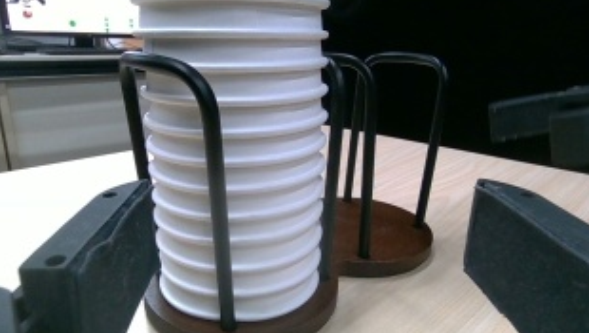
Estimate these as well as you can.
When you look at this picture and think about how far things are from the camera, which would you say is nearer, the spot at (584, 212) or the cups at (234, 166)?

The cups at (234, 166) is nearer.

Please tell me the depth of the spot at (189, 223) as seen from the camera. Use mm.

About 179 millimetres.

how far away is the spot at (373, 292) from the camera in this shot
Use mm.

I'd say 240 millimetres.

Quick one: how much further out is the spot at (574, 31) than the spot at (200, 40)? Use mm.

Roughly 853 millimetres.

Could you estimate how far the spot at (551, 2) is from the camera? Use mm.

About 1036 millimetres.

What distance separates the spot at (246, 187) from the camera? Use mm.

Approximately 171 millimetres.

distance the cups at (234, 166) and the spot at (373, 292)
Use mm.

It's about 125 millimetres.

